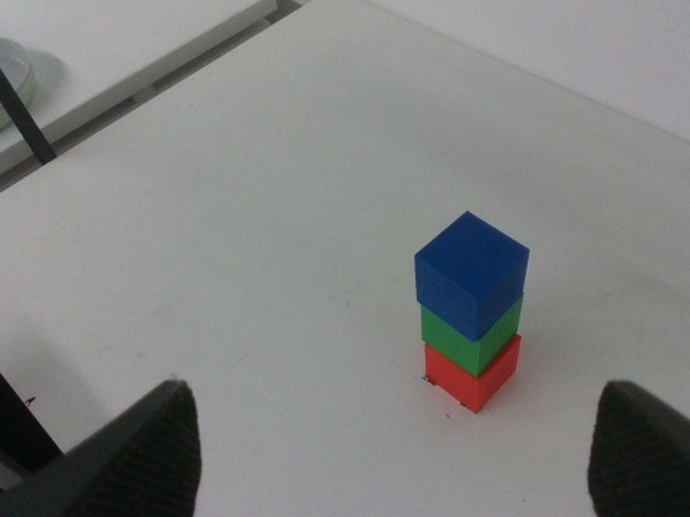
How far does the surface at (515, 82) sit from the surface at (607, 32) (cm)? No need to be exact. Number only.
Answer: 12
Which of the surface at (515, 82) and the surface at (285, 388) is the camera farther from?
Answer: surface at (515, 82)
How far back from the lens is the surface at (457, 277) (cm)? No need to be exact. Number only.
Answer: 38
